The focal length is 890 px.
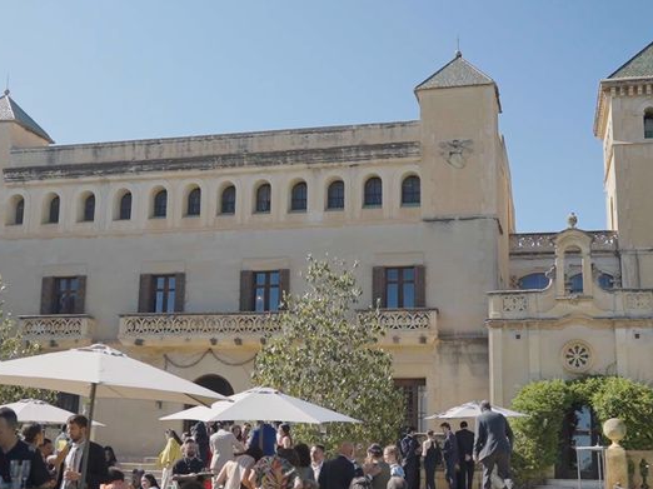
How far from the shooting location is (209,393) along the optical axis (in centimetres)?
1099

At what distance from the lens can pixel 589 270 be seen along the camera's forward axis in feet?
84.6

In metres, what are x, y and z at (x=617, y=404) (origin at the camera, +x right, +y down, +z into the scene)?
(7.68, 4.23, 23.74)

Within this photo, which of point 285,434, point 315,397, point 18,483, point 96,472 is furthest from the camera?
point 315,397

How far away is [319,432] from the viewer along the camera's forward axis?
817 inches

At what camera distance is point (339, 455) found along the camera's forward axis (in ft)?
38.1

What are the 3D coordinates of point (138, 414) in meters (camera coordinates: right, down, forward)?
(-6.34, 5.73, 29.83)

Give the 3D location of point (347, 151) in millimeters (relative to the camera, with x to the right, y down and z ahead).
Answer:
(698, -3142, 30397)

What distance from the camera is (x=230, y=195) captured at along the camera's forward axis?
31609 millimetres

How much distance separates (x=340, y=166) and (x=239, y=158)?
364 cm

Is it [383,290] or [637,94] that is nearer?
[383,290]

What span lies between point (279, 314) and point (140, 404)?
603 centimetres

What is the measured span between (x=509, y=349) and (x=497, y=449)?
35.2 ft

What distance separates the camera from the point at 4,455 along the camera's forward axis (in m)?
7.66

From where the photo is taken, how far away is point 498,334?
26010mm

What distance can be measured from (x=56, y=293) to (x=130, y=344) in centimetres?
417

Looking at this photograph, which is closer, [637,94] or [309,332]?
[309,332]

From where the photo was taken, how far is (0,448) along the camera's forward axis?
7.66 m

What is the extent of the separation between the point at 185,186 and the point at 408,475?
15.3 m

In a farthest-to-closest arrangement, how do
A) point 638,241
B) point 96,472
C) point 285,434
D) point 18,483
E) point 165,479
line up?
point 638,241 > point 165,479 > point 285,434 > point 96,472 > point 18,483

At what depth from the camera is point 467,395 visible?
27.5 meters

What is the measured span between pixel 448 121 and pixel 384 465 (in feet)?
62.3

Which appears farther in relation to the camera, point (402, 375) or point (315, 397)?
point (402, 375)
